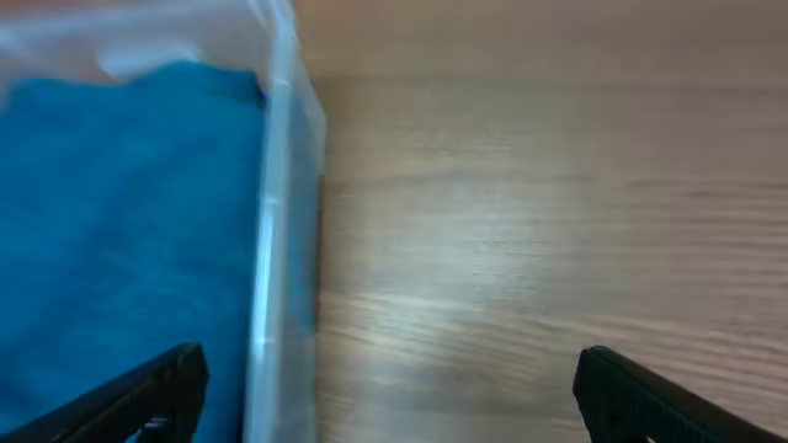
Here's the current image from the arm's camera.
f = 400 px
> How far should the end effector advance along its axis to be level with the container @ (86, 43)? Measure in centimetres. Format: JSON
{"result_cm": 27.0}
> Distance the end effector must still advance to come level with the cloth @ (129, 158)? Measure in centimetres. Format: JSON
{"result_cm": 19.9}
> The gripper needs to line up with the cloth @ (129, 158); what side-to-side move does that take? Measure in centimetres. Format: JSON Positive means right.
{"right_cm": -18.5}
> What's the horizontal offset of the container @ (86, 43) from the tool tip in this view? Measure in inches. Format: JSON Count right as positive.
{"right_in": -9.6}
